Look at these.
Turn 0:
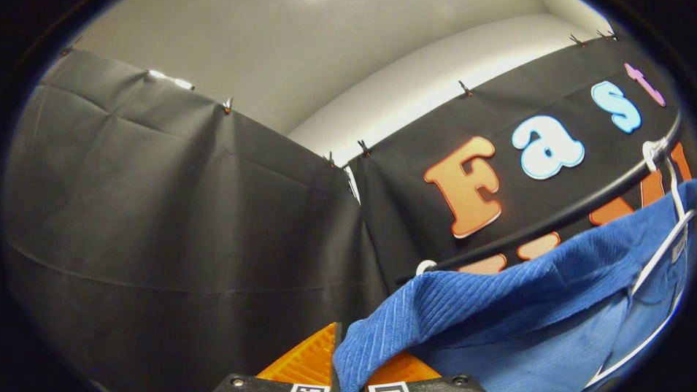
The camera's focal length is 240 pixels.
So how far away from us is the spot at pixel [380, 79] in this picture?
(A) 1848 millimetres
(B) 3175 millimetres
A

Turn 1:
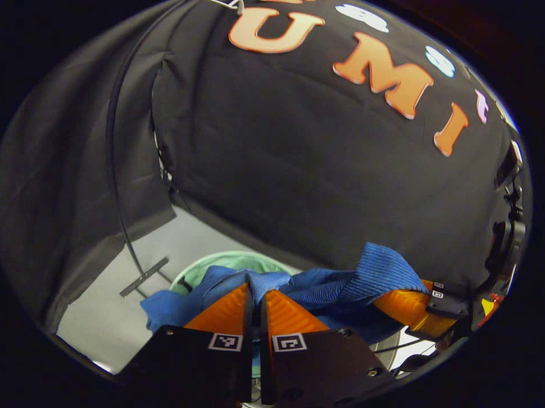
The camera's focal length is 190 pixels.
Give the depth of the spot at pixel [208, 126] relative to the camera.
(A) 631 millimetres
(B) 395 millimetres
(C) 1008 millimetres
A

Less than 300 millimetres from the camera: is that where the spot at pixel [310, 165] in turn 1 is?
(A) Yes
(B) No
B

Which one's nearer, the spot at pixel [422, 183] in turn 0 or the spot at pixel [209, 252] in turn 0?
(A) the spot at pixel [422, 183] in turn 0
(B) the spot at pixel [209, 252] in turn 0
B

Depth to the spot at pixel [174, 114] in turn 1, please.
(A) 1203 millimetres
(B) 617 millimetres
B

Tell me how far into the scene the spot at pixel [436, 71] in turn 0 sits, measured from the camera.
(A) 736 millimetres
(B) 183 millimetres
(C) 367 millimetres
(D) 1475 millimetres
D

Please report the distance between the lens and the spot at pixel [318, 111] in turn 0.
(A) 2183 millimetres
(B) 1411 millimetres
A

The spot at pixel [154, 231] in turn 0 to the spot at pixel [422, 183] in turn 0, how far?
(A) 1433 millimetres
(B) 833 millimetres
B

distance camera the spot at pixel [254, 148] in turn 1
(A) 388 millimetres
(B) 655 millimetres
B

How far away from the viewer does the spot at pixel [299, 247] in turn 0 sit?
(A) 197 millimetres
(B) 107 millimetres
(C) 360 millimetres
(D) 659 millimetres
D

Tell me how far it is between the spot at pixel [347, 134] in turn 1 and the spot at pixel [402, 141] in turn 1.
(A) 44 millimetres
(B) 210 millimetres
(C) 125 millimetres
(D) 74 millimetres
B

